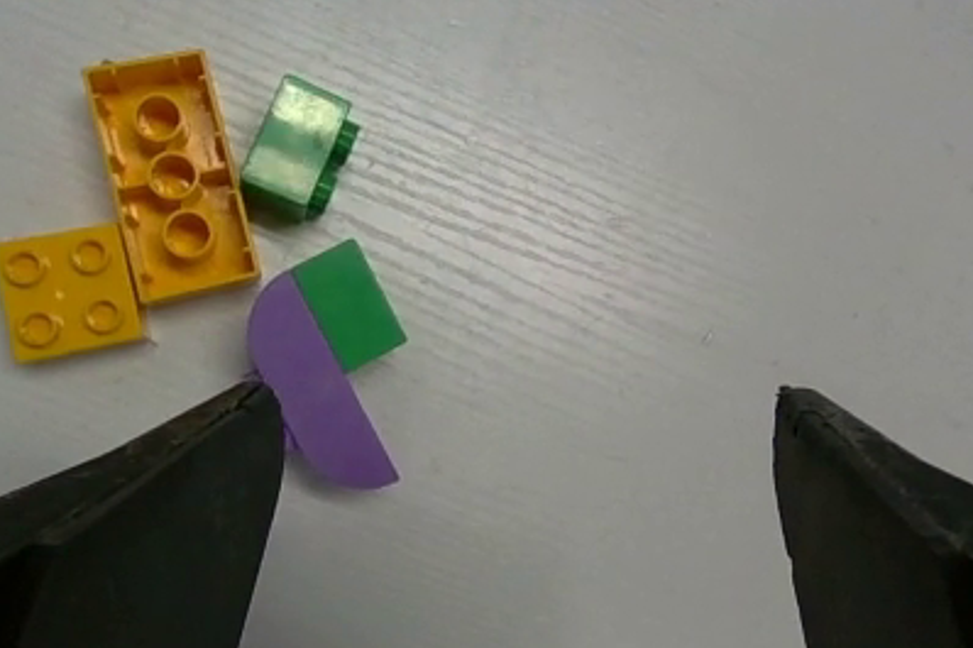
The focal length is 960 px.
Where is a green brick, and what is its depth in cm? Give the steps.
Pixel: (350, 309)
Edge pixels: (322, 254), (376, 359)
Apparent size = √((376 − 322)² + (359 − 254)²) = 118 px
Real size ≈ 3.1 cm
Distance from the camera = focal length × real size / apparent size = 960 × 3.1 / 118 = 25.2 cm
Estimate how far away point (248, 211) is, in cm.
27.9
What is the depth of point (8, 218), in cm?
26.2
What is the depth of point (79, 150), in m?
0.27
